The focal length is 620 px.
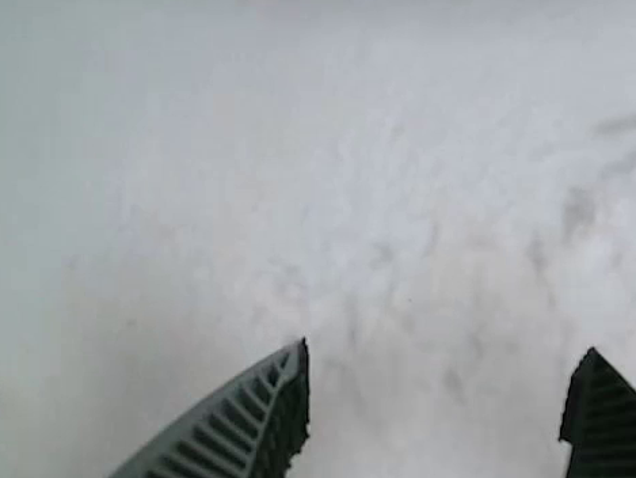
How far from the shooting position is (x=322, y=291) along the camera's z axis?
21.1cm

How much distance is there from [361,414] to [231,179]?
102mm

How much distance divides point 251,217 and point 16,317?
9.2cm

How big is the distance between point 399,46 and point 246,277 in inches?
4.53

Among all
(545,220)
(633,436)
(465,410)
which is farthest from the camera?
(545,220)

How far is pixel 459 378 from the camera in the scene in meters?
0.190

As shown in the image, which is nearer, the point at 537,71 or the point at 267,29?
the point at 537,71

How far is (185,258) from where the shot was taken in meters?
0.227

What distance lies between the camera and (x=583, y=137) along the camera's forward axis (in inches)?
8.68

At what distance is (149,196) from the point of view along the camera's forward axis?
9.49 inches

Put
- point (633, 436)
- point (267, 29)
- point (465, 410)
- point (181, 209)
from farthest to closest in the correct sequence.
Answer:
point (267, 29) > point (181, 209) > point (465, 410) > point (633, 436)

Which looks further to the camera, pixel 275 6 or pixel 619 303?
pixel 275 6

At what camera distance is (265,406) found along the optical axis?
10.5 cm

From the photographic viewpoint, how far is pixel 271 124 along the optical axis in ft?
0.809

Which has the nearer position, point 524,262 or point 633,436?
point 633,436

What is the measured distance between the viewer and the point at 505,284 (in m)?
0.201

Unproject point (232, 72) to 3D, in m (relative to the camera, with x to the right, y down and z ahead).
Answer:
(-0.036, -0.070, 0.262)

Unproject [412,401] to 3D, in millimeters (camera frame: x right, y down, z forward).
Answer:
(29, 50, 189)

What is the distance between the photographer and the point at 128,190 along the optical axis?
0.800 feet

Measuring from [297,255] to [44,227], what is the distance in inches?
4.03

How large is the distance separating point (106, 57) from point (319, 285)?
0.493 feet

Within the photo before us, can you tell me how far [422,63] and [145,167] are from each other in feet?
0.388

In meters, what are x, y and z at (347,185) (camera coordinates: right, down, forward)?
(0.011, -0.020, 0.228)
